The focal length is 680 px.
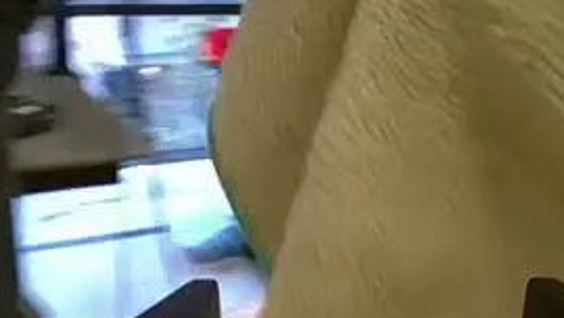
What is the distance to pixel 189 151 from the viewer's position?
371.1cm

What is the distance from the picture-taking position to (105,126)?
3.515 ft

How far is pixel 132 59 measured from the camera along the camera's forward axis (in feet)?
11.406

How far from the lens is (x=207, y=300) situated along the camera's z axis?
9.5 cm

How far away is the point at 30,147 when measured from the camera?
97.2cm
